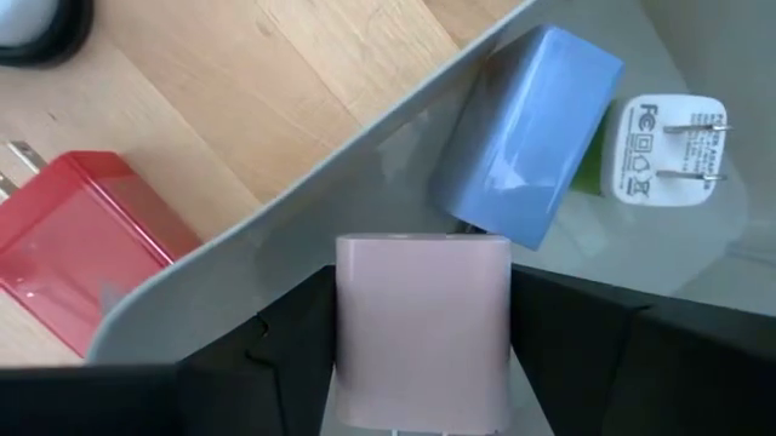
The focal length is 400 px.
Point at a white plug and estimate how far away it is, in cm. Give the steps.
Location: (667, 149)
Edge pixels: (605, 142), (723, 157)
Size in pixels = √((723 - 605)² + (157 - 142)²) = 119 px
Actual size ≈ 3.2 cm
Distance = focal length × actual size / size in pixels = 400 × 3.2 / 119 = 10.8 cm
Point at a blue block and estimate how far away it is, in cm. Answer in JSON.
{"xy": [524, 126], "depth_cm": 10.4}
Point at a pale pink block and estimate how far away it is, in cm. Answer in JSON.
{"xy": [423, 327], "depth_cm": 8.1}
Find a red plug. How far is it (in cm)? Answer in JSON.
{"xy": [73, 247], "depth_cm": 11.9}
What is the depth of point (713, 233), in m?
0.162
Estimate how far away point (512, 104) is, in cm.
10.4
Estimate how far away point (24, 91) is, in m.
0.135
